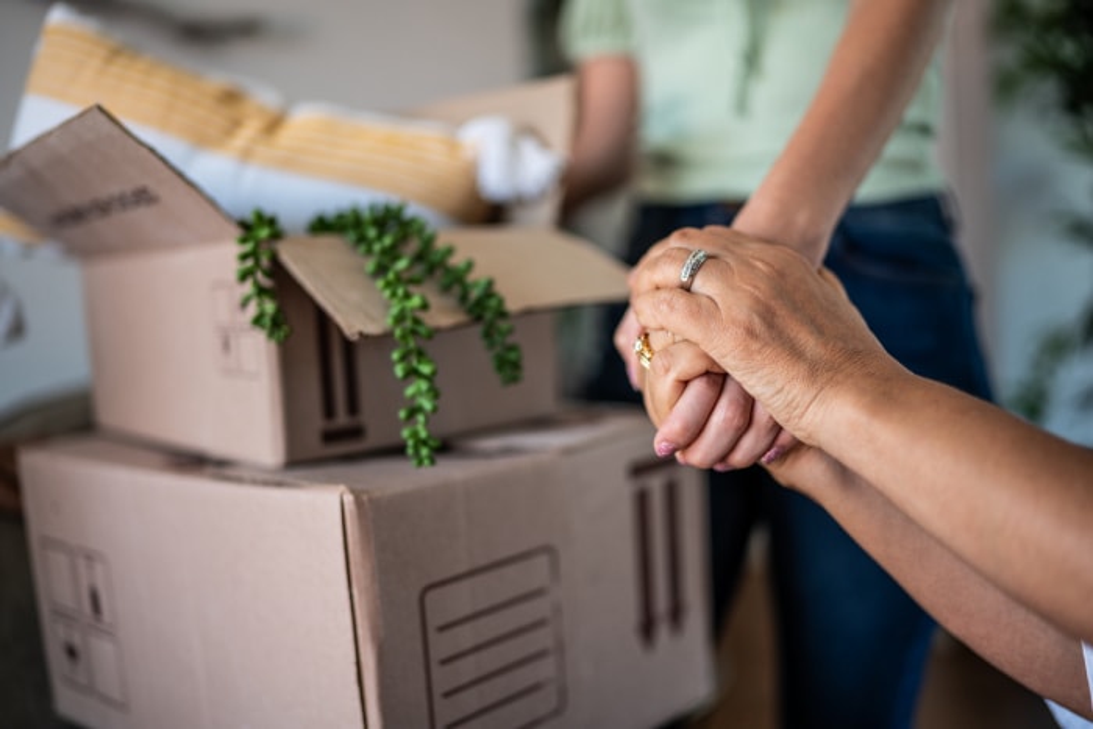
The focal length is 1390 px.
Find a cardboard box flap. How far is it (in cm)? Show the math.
Pixel: (492, 255)
Edge pixels: (299, 280), (623, 267)
Size in the image = sqrt((623 - 299)**2 + (280 - 267)**2) = 324 px
Real size ~ 25.9 cm
Distance from the camera = focal length * real size / size in the image = 1390 * 25.9 / 324 = 111.1 cm
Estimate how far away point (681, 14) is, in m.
1.288
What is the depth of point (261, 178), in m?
1.135
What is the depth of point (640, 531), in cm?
117.3
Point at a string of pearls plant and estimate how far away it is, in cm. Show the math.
Pixel: (400, 284)
Edge pixels: (253, 213), (516, 381)
Size in the image = sqrt((516 - 253)**2 + (381 - 213)**2) = 312 px
Real size ~ 23.2 cm
Distance from the camera = focal length * real size / size in the image = 1390 * 23.2 / 312 = 103.4 cm
